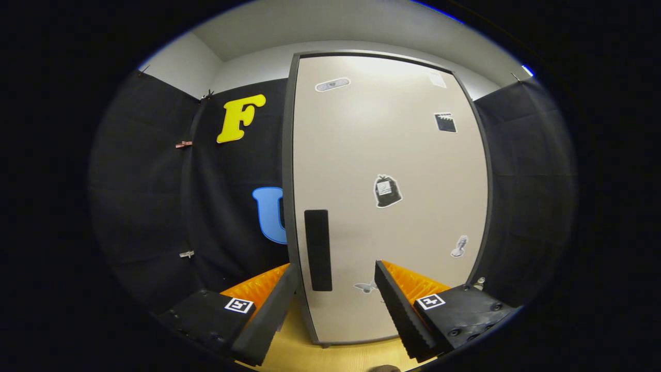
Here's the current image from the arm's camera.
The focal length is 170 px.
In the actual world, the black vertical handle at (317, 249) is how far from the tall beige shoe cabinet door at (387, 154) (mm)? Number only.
193

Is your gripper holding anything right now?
No, it looks open and empty.

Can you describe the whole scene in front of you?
I'm facing a tall beige panel with a dark frame, a black vertical strip and several stickers on it, standing on a pale wooden surface. Dark cloth hangs around it, with a yellow letter F and a blue letter U on the left. My two gripper fingers, with orange parts and black-and-white markers, reach in from below.

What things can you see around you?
I can see a beige door-like panel with stickers, a black handle-like strip, a yellow letter F, a blue letter U, dark curtains, a wooden surface and my gripper fingers.

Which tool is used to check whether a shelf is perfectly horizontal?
A spirit level.

